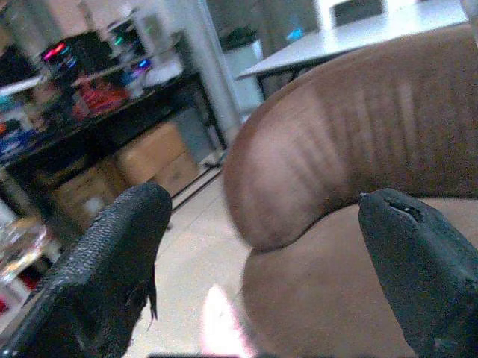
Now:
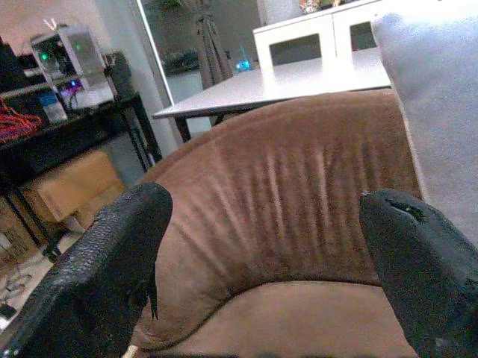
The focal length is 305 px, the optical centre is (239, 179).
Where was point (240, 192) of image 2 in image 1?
[334, 124]
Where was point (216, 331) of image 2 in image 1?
[319, 236]
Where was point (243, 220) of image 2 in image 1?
[336, 148]
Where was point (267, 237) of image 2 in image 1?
[357, 161]
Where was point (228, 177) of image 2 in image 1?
[321, 113]
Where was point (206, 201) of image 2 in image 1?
[305, 132]
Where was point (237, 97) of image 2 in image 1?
[314, 52]
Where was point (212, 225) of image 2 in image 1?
[311, 152]
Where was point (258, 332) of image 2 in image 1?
[357, 232]
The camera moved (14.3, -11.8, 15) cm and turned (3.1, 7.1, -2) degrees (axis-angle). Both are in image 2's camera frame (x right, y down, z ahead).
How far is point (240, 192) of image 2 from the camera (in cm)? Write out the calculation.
Same point in image 1: (334, 124)
Lens distortion: small
Corrected for the turn = (334, 124) rotated by (-3.1, -7.1, 2) degrees = (295, 145)
Shift in x = 295 - 240 = 55 px
Pixels from centre = 295 - 239 = 56 px
Depth = (focal length · move right - pixels from centre · move ahead) / shift = (305 · 14.3 - 56 · 15) / 55 = (4361.5 - 840) / 55 = 3521.5 / 55 = 64.0 cm
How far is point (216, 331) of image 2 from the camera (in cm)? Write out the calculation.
Same point in image 1: (319, 236)
Lens distortion: small
Corrected for the turn = (319, 236) rotated by (-3.1, -7.1, 2) degrees = (278, 254)
Shift in y = 254 - 331 = -77 px
Pixels from centre = 254 - 179 = 75 px
Depth = (focal length · move down - pixels from centre · move ahead) / shift = (305 · (-11.8) - 75 · 15) / (-77) = (-3599 - 1125) / (-77) = -4724 / (-77) = 61.4 cm
